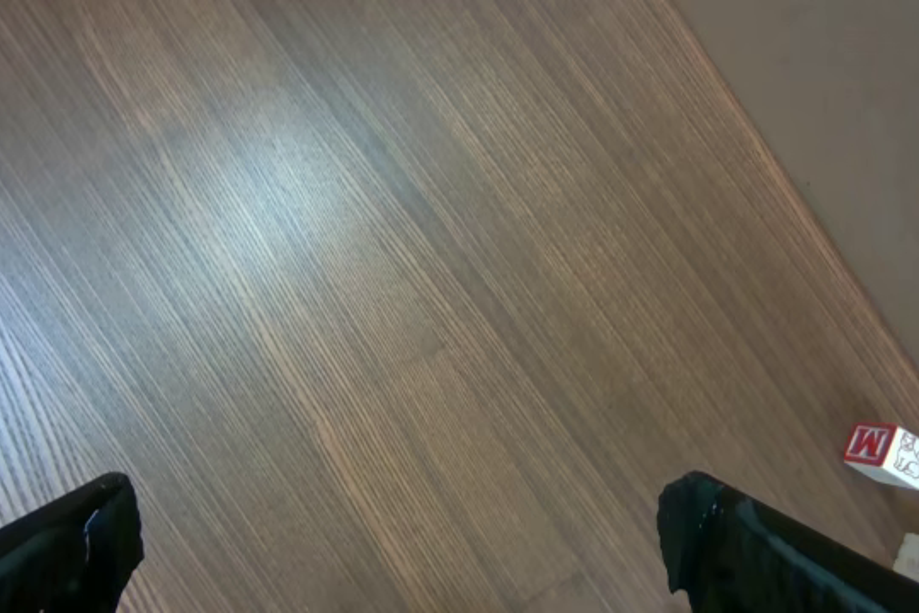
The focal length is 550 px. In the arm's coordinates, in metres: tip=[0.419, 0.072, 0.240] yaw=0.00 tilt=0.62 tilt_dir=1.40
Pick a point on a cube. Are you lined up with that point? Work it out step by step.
Cube: at (887, 452)
Going straight down, the gripper lands at: (355, 423)
Offset right in the picture ≈ 0.337 m
Offset up in the picture ≈ -0.015 m
Picture right, in the arm's axes = (cos(yaw), sin(yaw)) = (cos(0.00), sin(0.00)) = (1.000, 0.000)
Picture up, in the arm's axes = (-sin(yaw), cos(yaw)) = (0.000, 1.000)
Move = offset right × picture right + offset up × picture up = 0.337 × (1.000, 0.000) + (-0.015) × (0.000, 1.000) = (0.337, -0.015) m
Target = tip + move = (0.419, 0.072) + (0.337, -0.015) = (0.756, 0.057) m
Length of the move = √(0.337² + (-0.015)²) = 0.337 m
Lined up (within 0.02 m)? 0.337 ≥ 0.02, so no
